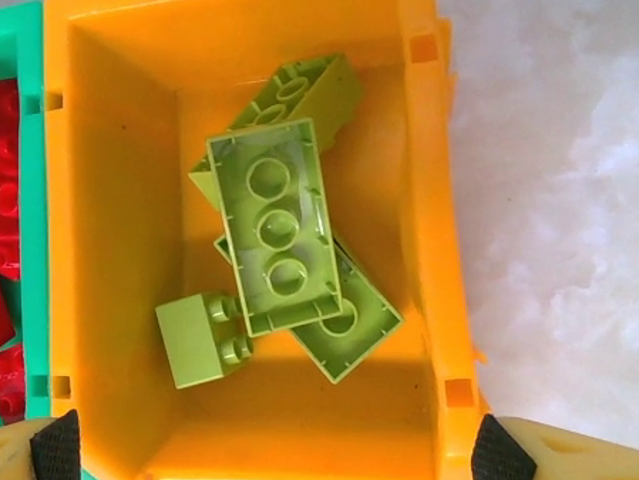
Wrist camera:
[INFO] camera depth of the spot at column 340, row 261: 19.3 cm.
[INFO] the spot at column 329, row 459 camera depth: 19.6 cm.
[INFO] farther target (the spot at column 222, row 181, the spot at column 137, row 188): The spot at column 137, row 188.
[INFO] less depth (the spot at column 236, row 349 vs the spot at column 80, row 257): The spot at column 80, row 257.
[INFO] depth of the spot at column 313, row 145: 17.3 cm.
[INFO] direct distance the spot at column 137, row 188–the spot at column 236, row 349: 7.2 cm.
